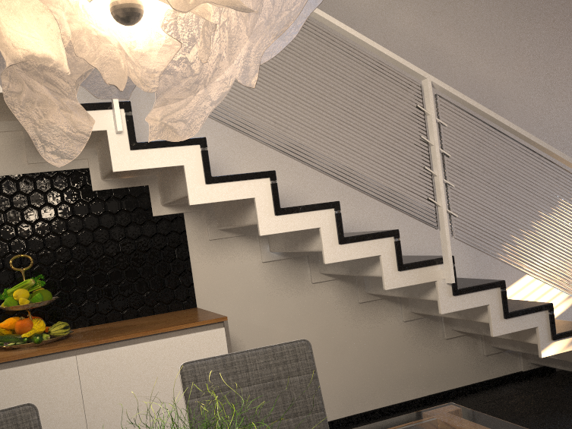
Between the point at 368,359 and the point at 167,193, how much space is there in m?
1.63

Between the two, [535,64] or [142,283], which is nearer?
[142,283]

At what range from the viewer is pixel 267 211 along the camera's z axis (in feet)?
9.81

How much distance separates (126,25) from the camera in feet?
3.81

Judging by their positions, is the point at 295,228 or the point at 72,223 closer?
the point at 295,228

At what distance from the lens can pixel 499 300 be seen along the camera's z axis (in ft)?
11.2

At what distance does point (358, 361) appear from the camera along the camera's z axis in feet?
13.5

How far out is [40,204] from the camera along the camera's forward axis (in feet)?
11.4

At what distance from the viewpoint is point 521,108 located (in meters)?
4.65

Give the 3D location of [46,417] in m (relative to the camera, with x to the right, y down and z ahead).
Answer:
(-1.03, 0.88, 2.87)

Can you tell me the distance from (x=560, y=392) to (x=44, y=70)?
12.6 feet

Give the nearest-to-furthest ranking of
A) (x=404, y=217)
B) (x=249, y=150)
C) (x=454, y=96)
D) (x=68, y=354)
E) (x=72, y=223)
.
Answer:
(x=68, y=354), (x=454, y=96), (x=72, y=223), (x=249, y=150), (x=404, y=217)

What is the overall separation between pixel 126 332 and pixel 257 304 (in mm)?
968

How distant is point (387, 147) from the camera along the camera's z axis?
3.17 m

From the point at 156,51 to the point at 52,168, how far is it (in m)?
2.46

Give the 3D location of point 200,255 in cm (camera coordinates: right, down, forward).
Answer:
(-48, 23, 378)

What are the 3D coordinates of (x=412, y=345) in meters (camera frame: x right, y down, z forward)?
(0.81, 0.84, 4.25)

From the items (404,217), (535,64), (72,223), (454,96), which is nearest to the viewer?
(454,96)

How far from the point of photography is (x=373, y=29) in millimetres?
4264

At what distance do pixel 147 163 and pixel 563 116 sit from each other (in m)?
3.25

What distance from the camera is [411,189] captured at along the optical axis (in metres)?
3.20

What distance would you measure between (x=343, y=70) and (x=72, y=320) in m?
1.87

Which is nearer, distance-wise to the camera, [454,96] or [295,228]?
[295,228]
